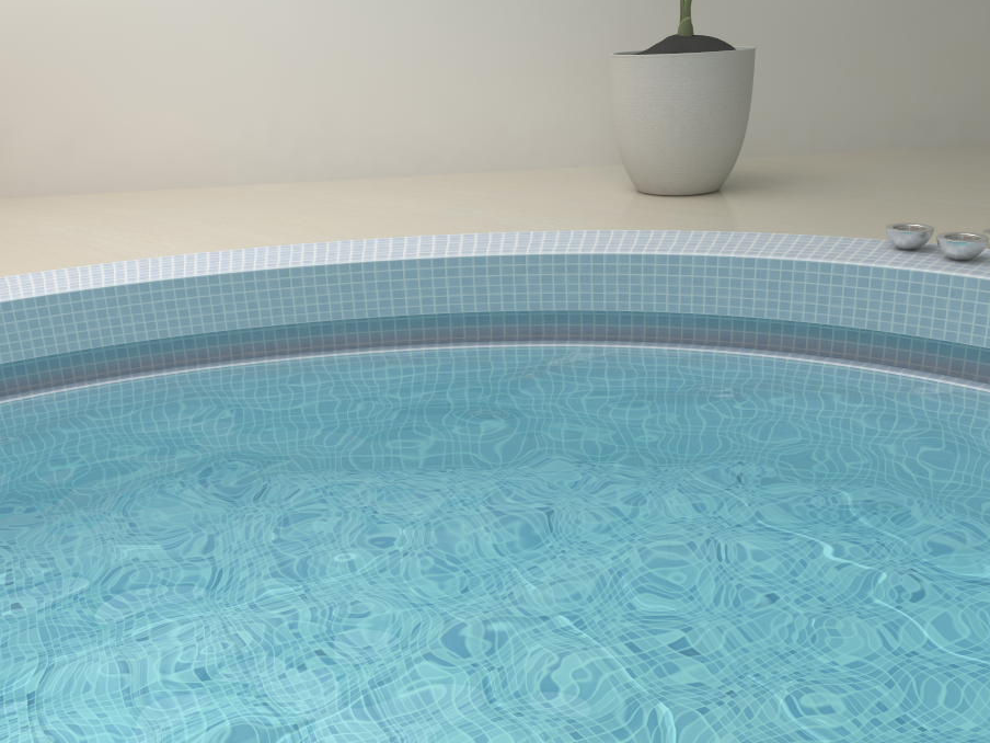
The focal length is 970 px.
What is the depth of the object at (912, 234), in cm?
306.8
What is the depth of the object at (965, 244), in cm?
291.5
